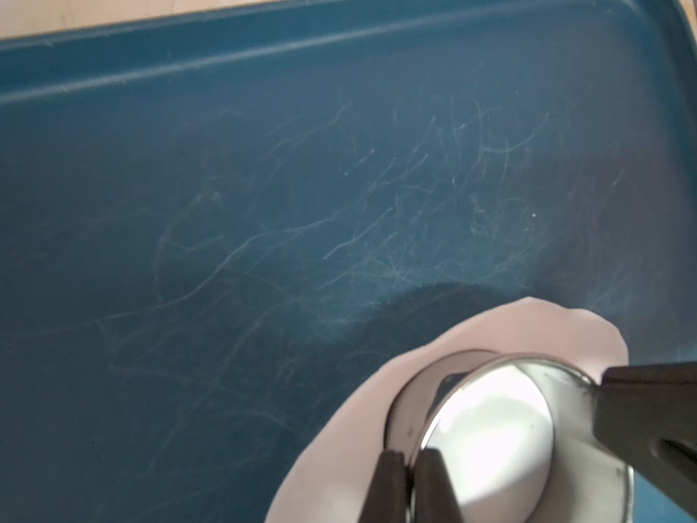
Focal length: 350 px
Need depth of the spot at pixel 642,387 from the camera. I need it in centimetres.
About 7.6 cm
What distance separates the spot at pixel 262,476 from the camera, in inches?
About 4.3 in
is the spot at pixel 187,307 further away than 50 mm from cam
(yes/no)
Yes
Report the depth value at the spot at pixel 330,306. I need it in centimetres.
About 11.8 cm
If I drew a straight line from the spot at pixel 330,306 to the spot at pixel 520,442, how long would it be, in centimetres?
About 7.8 cm
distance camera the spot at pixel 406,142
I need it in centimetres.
About 12.7 cm
